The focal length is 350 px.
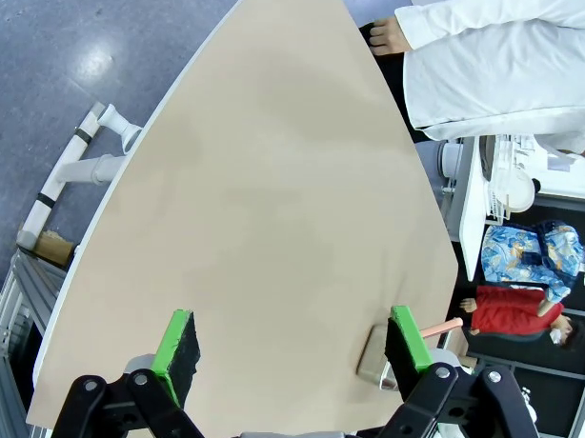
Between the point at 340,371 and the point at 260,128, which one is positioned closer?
the point at 260,128

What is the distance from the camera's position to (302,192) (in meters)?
0.40

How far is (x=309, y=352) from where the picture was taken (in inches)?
17.88

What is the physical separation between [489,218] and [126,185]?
209.6 centimetres

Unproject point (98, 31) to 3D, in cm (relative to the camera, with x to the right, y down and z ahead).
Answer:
(-61.4, -59.8, 86.5)

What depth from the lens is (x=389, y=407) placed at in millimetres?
797

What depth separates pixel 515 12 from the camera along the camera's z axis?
0.46 metres

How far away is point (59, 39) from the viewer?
773mm

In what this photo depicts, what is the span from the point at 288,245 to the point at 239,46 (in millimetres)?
221

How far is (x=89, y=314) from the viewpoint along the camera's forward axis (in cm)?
22.0

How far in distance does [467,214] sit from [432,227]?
51.8cm

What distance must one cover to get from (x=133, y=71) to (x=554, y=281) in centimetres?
219.6

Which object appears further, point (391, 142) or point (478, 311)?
point (478, 311)

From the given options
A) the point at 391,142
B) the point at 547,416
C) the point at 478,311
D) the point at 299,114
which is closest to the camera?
the point at 299,114

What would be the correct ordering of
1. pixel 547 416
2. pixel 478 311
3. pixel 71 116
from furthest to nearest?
1. pixel 547 416
2. pixel 478 311
3. pixel 71 116

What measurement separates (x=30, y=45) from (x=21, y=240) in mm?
567

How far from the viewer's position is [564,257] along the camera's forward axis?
1465mm

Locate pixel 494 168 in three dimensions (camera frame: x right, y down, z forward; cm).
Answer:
(105.6, -26.7, 158.0)

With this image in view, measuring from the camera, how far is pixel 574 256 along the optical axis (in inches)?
56.23

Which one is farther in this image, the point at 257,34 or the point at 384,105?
the point at 384,105

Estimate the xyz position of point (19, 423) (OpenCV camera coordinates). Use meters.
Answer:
(-0.437, 0.328, 0.354)

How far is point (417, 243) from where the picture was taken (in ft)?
2.48

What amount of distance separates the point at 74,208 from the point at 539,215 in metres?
5.40
